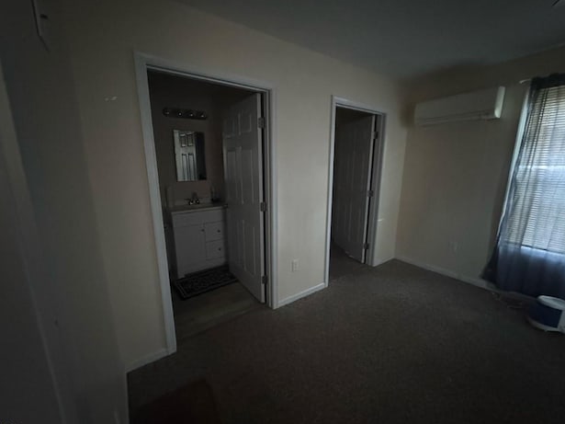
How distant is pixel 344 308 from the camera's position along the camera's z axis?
2176 mm

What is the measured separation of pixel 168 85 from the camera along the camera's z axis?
2.63 m

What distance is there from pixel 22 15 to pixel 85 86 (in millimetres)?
812

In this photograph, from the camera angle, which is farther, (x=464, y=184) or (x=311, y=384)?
(x=464, y=184)

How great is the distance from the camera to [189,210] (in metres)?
2.63

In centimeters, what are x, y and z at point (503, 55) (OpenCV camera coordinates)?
(209, -148, 207)

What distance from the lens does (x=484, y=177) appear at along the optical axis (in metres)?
2.40

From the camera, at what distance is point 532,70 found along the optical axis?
6.76ft

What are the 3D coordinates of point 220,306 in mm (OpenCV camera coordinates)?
(-627, 962, 2178)

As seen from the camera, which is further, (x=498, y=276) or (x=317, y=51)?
(x=498, y=276)

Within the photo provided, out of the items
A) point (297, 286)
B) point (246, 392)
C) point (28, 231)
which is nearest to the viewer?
point (28, 231)

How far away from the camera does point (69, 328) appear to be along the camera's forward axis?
1.68 ft

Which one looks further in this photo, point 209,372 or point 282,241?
point 282,241

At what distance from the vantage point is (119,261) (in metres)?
1.36

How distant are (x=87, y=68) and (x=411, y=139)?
3314 millimetres

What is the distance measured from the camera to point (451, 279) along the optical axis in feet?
8.94

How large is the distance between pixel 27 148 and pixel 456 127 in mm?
3396

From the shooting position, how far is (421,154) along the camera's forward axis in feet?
9.36

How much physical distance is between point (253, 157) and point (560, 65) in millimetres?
2810

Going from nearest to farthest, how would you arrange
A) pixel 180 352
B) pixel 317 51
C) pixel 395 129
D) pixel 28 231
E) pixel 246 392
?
1. pixel 28 231
2. pixel 246 392
3. pixel 180 352
4. pixel 317 51
5. pixel 395 129

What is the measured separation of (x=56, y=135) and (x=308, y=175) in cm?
176

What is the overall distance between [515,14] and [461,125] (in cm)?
115

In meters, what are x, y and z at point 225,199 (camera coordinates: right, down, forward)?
(-0.75, -0.17, 2.83)
